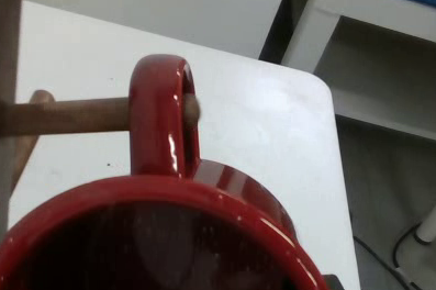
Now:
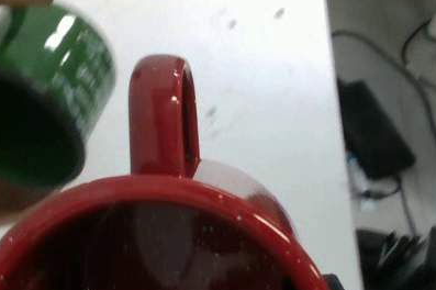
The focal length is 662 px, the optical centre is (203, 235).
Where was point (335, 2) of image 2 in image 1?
hidden
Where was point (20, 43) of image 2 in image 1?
out of view
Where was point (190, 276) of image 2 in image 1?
moved
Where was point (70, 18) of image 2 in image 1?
out of view
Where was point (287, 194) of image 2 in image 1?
out of view
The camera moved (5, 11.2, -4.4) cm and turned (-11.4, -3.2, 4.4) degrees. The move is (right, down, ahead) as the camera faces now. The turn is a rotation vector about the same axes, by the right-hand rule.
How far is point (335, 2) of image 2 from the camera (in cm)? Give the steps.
Same point in image 1: hidden, so can't triangulate
Estimated depth ≈ 138.0 cm
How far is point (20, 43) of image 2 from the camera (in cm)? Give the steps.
Same point in image 1: out of view, so can't triangulate
Estimated depth ≈ 32.9 cm
